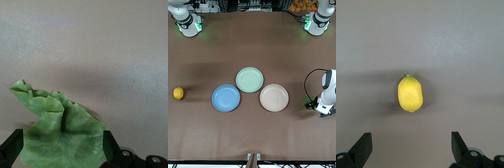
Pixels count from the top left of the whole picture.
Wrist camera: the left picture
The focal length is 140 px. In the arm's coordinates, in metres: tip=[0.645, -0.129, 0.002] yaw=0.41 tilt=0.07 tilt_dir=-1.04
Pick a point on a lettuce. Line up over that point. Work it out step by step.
Lettuce: pixel (60, 140)
Spot straight below the gripper: (63, 136)
Error right in the picture ≈ -0.003 m
Error up in the picture ≈ -0.005 m
Picture right, in the arm's axes = (cos(yaw), sin(yaw)) = (cos(0.41), sin(0.41)) = (0.917, 0.399)
Picture up, in the arm's axes = (-sin(yaw), cos(yaw)) = (-0.399, 0.917)
Move = error right * picture right + error up * picture up = -0.003 * (0.917, 0.399) + (-0.005) * (-0.399, 0.917) = (-0.001, -0.006) m
Target = tip + move = (0.645, -0.129) + (-0.001, -0.006) = (0.644, -0.135) m
Distance to move = sqrt((-0.001)^2 + (-0.006)^2) = 0.006 m
Already lined up (within 0.02 m)? 0.006 < 0.02, so yes
